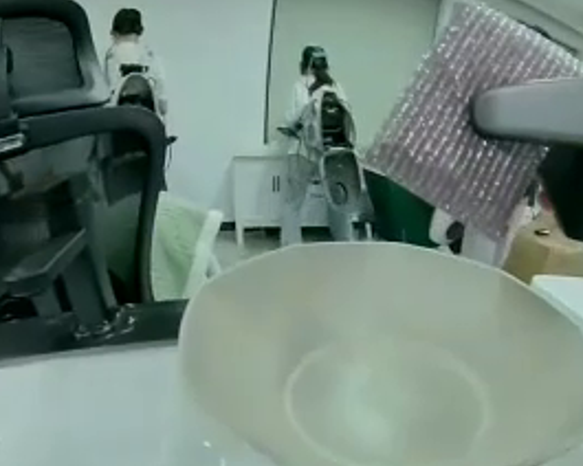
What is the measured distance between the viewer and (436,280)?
13.19 inches

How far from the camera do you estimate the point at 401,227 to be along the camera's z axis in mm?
3048

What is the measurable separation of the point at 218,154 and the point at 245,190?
0.57 m

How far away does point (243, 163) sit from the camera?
301.1 centimetres

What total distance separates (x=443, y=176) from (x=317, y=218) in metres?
2.95

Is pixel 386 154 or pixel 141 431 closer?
pixel 386 154

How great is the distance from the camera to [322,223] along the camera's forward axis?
312.7cm

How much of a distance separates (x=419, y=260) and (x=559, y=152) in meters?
0.21

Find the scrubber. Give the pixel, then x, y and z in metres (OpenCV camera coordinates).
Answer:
(476, 115), at (0.088, -0.066, 0.159)

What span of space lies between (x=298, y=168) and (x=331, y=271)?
265.8 centimetres

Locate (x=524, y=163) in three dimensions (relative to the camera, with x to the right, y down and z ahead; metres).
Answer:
(0.118, -0.046, 0.155)

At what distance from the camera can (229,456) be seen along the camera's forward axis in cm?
21.9

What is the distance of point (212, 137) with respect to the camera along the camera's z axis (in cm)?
333.7

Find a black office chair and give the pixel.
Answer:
(16, 130)

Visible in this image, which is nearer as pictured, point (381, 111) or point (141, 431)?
point (141, 431)

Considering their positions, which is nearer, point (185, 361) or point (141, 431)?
point (185, 361)

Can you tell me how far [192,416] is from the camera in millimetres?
266

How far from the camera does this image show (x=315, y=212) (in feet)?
10.15

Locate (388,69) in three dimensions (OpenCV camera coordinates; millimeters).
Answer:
(867, -1714, 3384)
